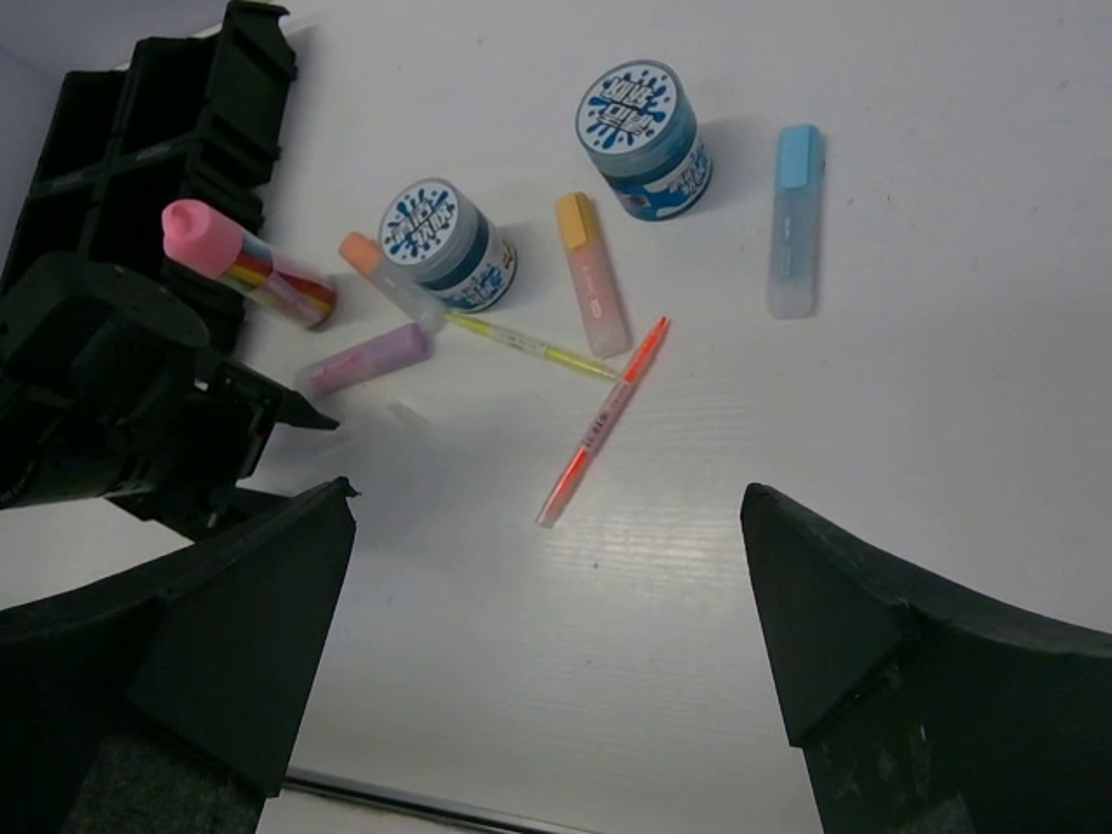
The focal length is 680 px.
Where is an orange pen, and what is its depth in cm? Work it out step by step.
Position in the image: (622, 390)
Endpoints: (543, 525), (666, 317)
Size in the image = sqrt((666 - 543)^2 + (525 - 317)^2) = 242 px
Physical size: about 14.4 cm
Depth = focal length * physical size / size in the image = 680 * 14.4 / 242 = 40.5 cm
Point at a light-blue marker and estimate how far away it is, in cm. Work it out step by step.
Position in the image: (801, 164)
Endpoints: (774, 221), (819, 223)
Size in the image = sqrt((819 - 774)^2 + (223 - 221)^2) = 45 px
Physical size: about 2.4 cm
Depth = focal length * physical size / size in the image = 680 * 2.4 / 45 = 36.3 cm
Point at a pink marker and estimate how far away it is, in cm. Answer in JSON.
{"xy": [593, 277], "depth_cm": 42.6}
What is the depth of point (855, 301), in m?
0.37
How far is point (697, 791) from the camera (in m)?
0.34
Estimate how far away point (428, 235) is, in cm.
41.6
